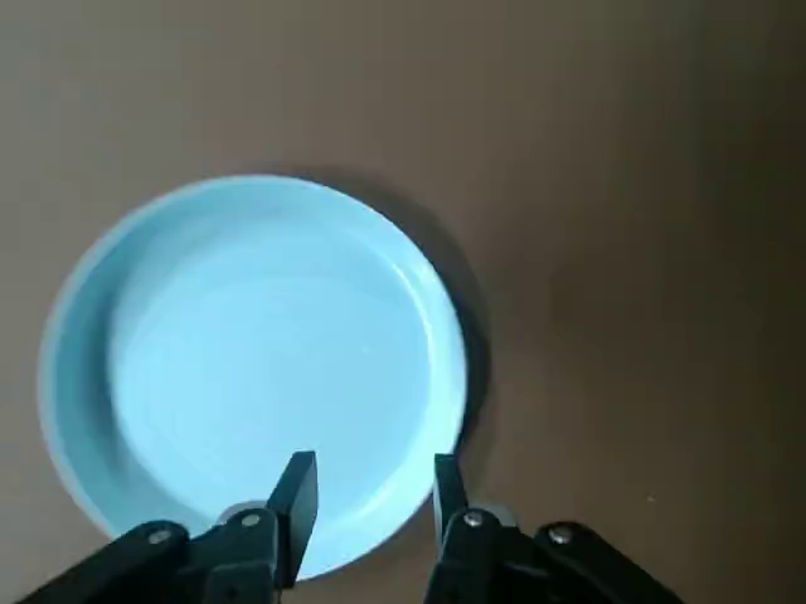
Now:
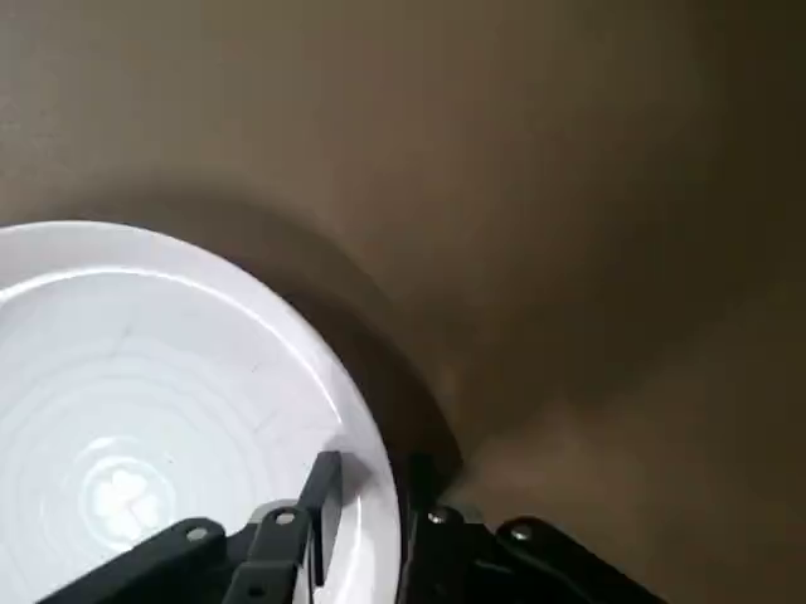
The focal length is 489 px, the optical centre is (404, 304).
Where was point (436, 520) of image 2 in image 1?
on the gripper
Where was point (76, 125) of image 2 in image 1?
out of view
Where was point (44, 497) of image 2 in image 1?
out of view
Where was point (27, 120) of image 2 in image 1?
out of view
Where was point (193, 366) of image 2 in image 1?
out of view
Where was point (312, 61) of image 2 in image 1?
out of view
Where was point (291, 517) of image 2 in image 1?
on the gripper
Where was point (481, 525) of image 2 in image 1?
on the gripper
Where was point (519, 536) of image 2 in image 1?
on the gripper
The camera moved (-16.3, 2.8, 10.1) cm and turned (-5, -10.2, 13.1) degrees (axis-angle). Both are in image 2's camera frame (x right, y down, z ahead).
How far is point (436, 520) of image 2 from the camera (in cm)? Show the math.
In image 1: it moves with the camera, so can't triangulate
Depth by eye ≈ 10.7 cm
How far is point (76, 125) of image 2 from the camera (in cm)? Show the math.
In image 1: out of view, so can't triangulate
Depth by eye ≈ 14.5 cm
